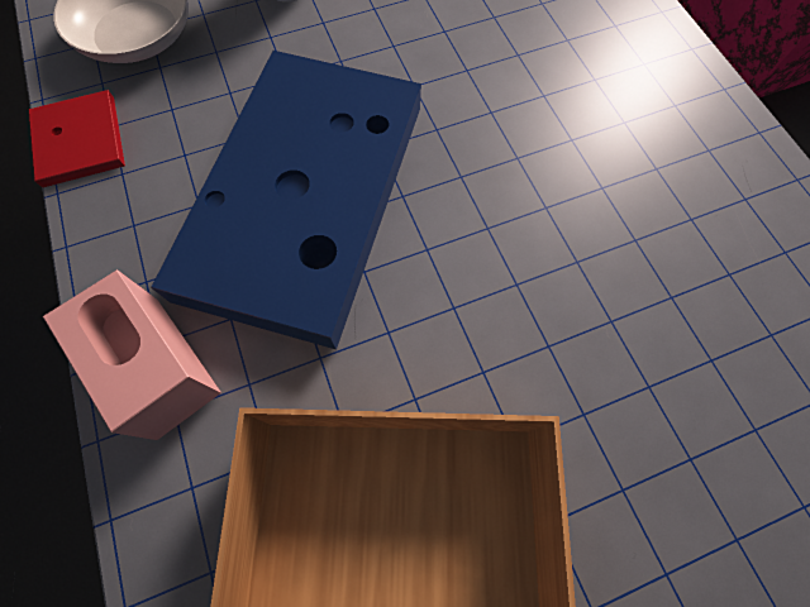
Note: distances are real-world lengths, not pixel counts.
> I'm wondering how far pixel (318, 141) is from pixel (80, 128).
17.8cm
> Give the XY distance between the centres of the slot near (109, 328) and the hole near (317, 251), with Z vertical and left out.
11.6cm
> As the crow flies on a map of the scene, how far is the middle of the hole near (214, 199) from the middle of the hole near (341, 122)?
9.9cm
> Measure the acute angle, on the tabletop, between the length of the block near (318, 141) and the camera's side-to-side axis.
74 deg
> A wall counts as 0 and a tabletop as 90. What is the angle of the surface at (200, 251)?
90 deg
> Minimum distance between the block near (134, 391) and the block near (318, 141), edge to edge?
0.5cm
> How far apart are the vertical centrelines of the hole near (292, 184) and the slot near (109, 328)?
13.3cm
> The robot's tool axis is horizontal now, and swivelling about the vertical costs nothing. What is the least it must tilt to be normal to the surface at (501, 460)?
90 deg
